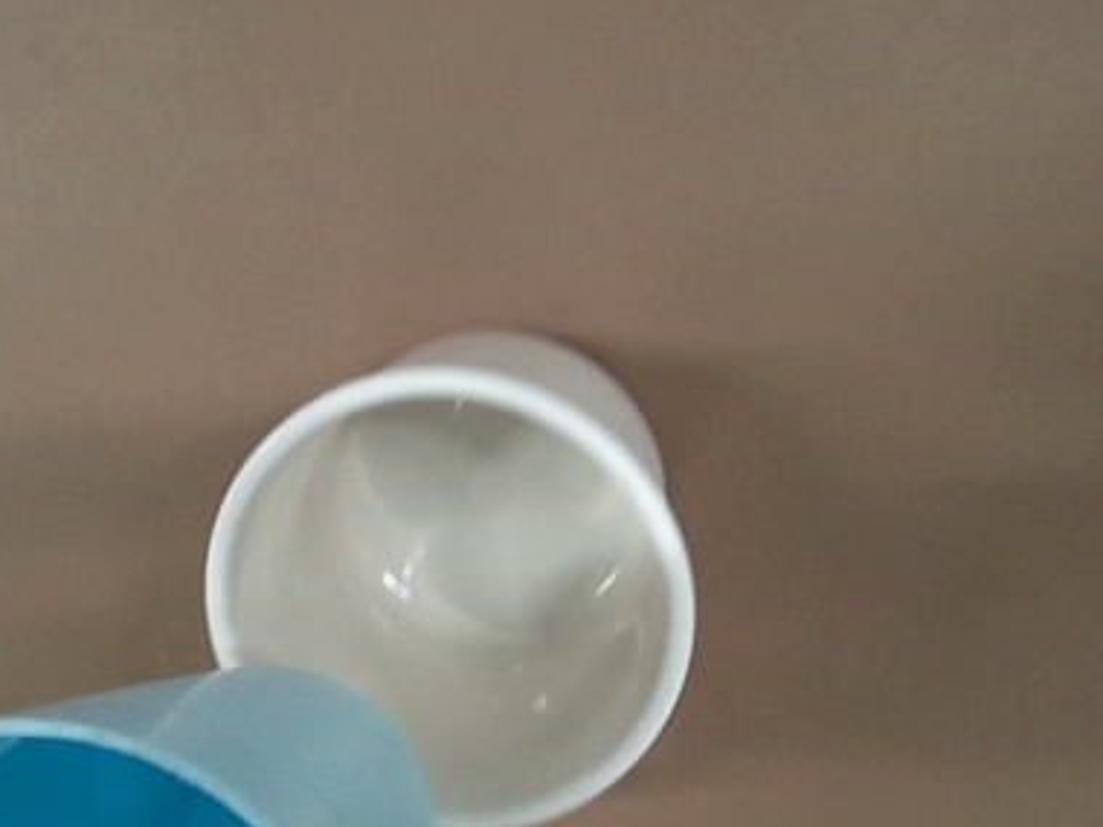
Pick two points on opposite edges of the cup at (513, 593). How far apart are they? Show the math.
True size ≈ 8.6 cm
Endpoints: (287, 422), (668, 711)
Apparent size = √((668 - 287)² + (711 - 422)²) = 478 px
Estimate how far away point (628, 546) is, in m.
0.284
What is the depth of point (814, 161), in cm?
25.9
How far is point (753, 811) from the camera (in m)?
0.309
